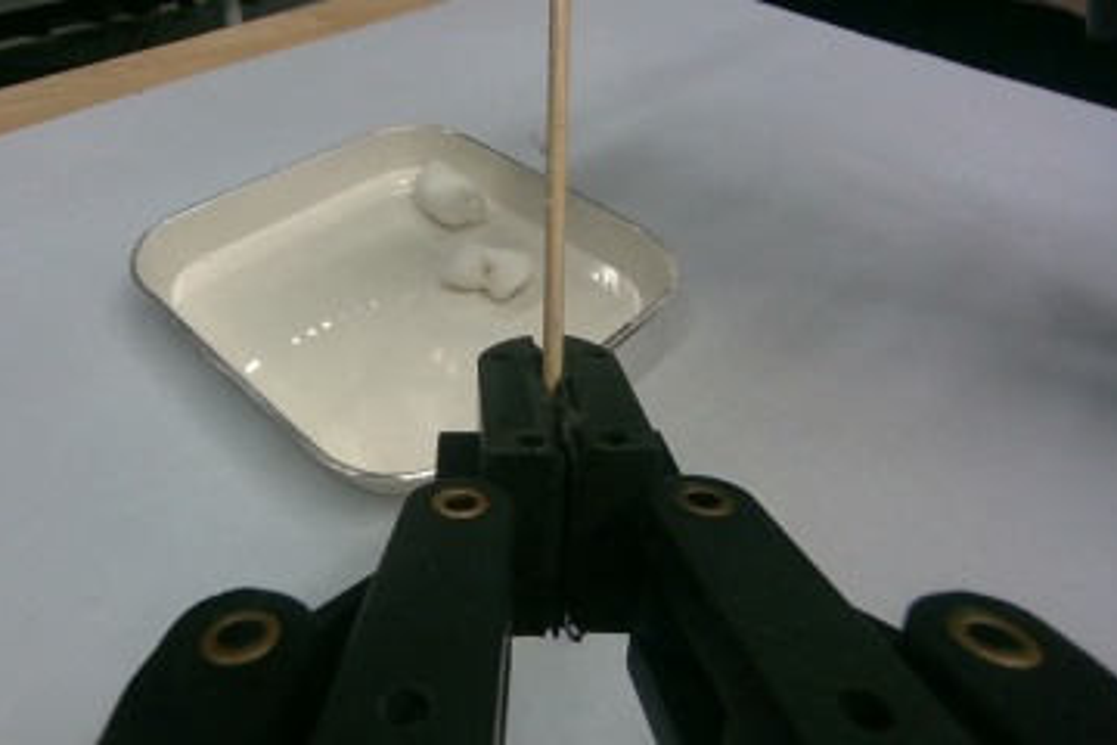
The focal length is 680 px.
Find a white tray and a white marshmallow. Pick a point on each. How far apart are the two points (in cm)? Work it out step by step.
White tray: pixel (293, 271), depth ≈ 25.4 cm
White marshmallow: pixel (448, 194), depth ≈ 27.2 cm
Difference in the image plane ≈ 6.7 cm
Depth difference = 27.2 - 25.4 = 1.8 cm
Distance = √(difference in the image plane² + depth difference²) = √(6.7² + 1.8²) = 6.9 cm
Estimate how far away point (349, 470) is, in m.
0.175
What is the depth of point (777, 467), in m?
0.205
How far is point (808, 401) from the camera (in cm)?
22.4
